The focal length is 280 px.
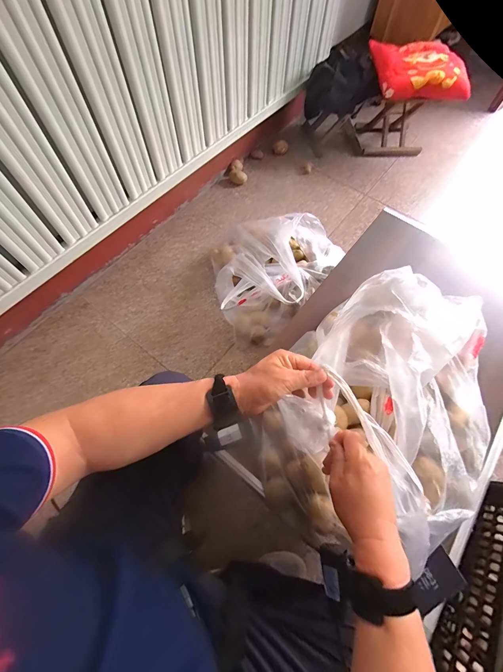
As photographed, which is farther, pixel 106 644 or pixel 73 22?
pixel 73 22

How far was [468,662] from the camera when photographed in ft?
1.70

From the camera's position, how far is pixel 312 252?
105.3 cm

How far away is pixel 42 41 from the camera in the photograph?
23.92 inches

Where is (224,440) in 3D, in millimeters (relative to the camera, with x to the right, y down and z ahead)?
(-37, 143, 386)

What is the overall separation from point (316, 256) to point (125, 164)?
27.41 inches

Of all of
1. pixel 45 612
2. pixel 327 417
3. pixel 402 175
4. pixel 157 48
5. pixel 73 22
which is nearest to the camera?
pixel 45 612

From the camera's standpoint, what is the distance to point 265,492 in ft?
1.78

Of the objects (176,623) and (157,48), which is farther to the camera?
(157,48)

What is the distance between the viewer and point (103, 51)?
2.274ft

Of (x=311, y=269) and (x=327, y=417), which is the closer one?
(x=327, y=417)

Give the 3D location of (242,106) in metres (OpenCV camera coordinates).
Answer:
(-0.037, -0.905, 1.118)

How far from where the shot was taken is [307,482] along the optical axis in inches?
19.69

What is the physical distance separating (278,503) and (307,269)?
742mm

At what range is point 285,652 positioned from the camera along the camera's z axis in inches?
15.18

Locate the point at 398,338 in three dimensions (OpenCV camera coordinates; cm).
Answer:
(23.1, 0.3, 44.6)

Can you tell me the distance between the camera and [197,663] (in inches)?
10.71

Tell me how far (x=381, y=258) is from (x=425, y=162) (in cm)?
104.5

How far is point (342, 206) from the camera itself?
51.20 inches

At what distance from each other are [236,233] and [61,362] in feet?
2.56

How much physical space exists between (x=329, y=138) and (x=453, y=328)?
1406mm

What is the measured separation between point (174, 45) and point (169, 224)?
0.55 m

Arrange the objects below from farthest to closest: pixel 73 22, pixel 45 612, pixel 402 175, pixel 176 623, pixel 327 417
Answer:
pixel 402 175
pixel 73 22
pixel 327 417
pixel 176 623
pixel 45 612
